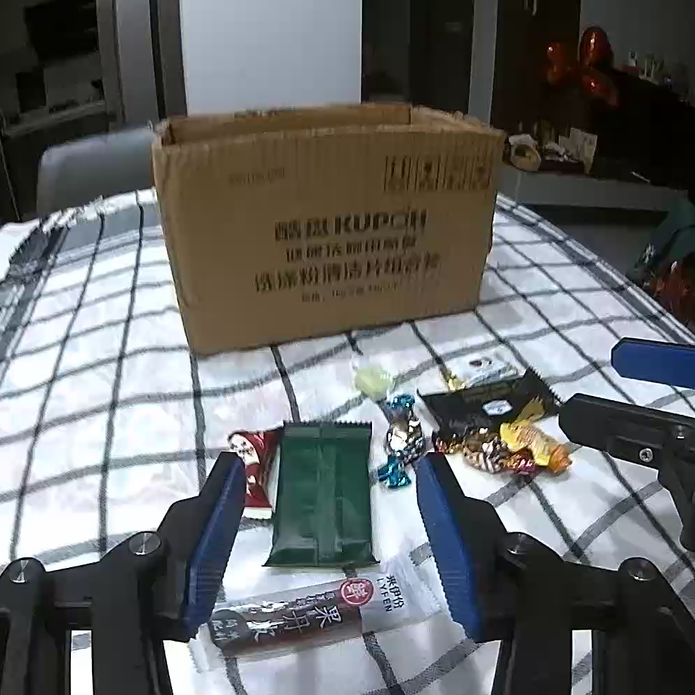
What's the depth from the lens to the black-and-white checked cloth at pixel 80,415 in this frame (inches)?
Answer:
Approximately 10.1in.
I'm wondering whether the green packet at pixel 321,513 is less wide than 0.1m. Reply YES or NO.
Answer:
YES
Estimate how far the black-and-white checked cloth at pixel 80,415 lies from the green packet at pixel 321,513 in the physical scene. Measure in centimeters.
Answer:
Roughly 18.0cm.
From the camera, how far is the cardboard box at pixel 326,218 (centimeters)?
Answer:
25.9cm.
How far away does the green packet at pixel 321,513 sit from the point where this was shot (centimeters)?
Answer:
It's roughly 19.8cm from the lens.
